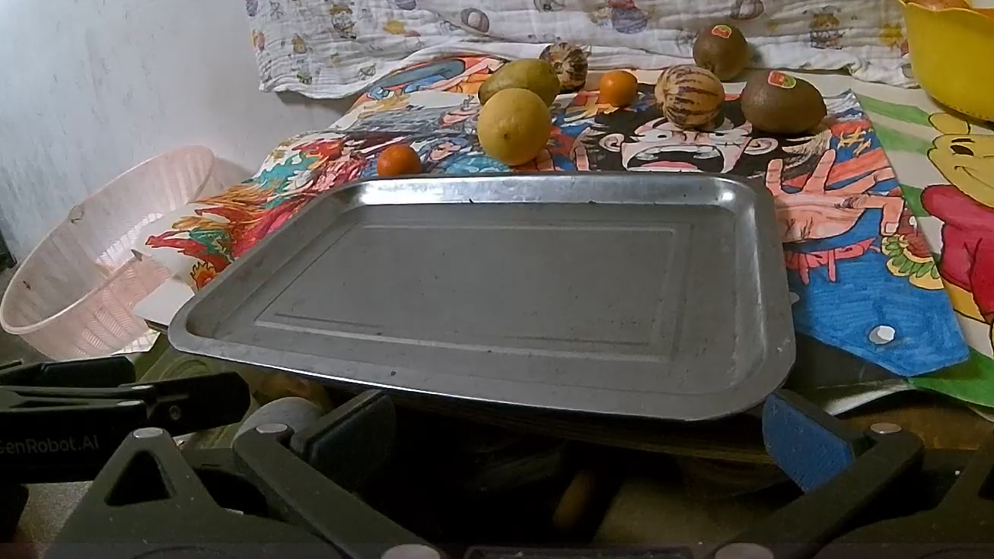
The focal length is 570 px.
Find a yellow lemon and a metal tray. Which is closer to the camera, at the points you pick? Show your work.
Yellow lemon: pixel (515, 119), depth ≈ 39.3 cm
Metal tray: pixel (638, 295), depth ≈ 25.9 cm
Depths: 25.9 < 39.3
Answer: metal tray
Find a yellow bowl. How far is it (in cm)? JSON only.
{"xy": [984, 71], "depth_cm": 35.5}
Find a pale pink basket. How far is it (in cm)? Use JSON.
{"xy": [92, 250], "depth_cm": 92.9}
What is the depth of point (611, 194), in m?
0.346
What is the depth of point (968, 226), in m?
0.257
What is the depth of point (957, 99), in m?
0.398
